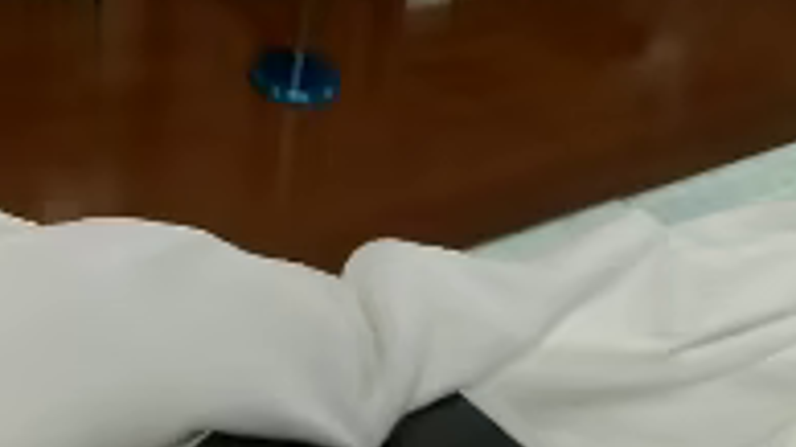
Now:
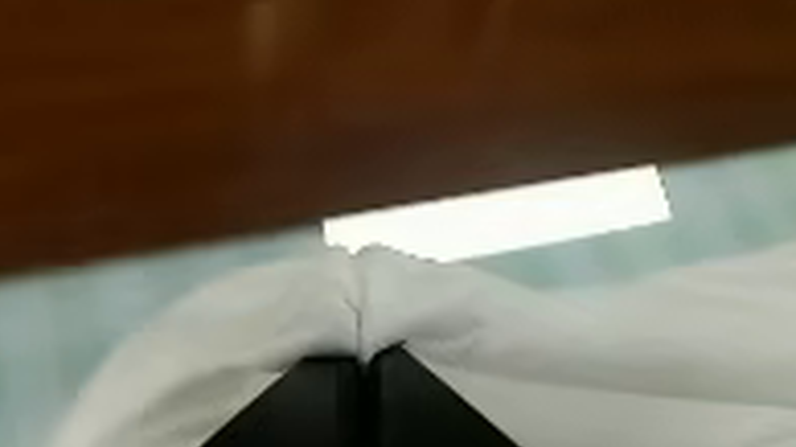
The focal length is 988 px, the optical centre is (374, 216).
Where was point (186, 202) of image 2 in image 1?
out of view
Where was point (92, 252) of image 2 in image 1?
out of view
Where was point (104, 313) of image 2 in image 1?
out of view
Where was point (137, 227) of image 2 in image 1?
out of view
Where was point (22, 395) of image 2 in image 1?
out of view
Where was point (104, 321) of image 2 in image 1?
out of view
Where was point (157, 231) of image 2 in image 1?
out of view
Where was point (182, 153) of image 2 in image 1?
out of view
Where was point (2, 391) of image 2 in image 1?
out of view
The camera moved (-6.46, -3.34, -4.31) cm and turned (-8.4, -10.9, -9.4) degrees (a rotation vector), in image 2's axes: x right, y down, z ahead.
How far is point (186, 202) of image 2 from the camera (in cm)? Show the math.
Same point in image 1: out of view, so can't triangulate
Depth by eye ≈ 85.9 cm
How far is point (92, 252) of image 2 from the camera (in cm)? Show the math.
Same point in image 1: out of view, so can't triangulate
Depth by eye ≈ 80.7 cm
